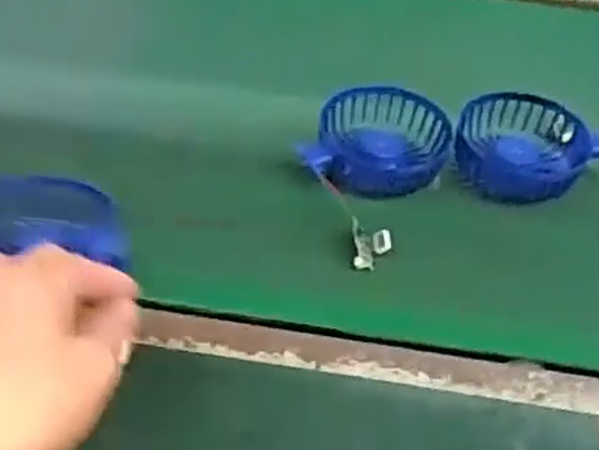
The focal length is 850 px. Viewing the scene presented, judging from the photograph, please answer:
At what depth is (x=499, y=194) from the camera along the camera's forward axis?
58.1cm

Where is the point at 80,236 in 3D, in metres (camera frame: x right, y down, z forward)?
(-0.123, 0.006, 0.471)

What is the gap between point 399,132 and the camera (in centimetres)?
59.2

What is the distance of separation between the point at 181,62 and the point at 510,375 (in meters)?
0.41

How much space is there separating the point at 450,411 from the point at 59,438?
0.712ft

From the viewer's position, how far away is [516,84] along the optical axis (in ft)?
3.69

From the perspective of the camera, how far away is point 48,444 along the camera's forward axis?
1.000 feet

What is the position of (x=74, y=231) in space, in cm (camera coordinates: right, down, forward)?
(-12.7, 0.4, 47.2)

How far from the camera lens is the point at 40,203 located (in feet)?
1.56

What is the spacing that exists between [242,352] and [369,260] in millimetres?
105

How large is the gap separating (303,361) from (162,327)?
0.265 ft

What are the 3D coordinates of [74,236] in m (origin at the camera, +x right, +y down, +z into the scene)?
(-0.126, 0.006, 0.469)

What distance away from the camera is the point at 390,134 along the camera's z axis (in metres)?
0.59

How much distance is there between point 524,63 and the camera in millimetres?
1114

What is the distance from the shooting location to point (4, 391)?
0.30 m

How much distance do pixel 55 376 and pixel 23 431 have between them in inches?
0.98

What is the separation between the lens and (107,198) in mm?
494

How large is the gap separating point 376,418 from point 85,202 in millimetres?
205
